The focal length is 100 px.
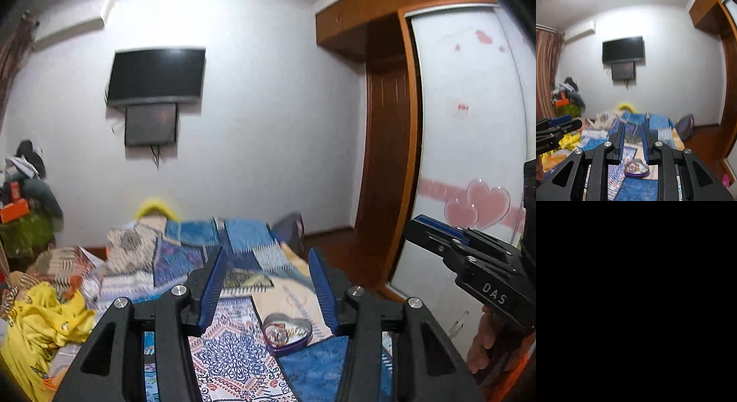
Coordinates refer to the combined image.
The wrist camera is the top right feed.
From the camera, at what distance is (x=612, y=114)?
36.65 inches

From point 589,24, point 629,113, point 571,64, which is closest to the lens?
point 629,113

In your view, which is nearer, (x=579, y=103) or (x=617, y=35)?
(x=617, y=35)

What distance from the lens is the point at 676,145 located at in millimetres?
607

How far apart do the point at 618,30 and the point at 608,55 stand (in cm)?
57.2

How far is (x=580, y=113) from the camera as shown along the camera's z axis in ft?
6.099

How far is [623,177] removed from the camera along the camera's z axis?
0.965ft

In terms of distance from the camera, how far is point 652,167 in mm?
340

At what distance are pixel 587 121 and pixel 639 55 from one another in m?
1.276

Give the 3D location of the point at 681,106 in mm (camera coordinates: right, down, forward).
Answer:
(807, 109, 1595)

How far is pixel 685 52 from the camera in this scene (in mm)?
1370

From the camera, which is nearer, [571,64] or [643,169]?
[643,169]

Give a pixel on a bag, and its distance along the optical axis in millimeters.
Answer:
[685,128], 1333 millimeters

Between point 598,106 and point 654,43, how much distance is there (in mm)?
1573

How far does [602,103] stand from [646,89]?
2.884 feet

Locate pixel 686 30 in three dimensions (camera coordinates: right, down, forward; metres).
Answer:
(0.970, -1.322, 1.253)

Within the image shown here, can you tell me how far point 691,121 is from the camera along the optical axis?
134.6 cm

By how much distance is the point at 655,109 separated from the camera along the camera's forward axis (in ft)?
5.469
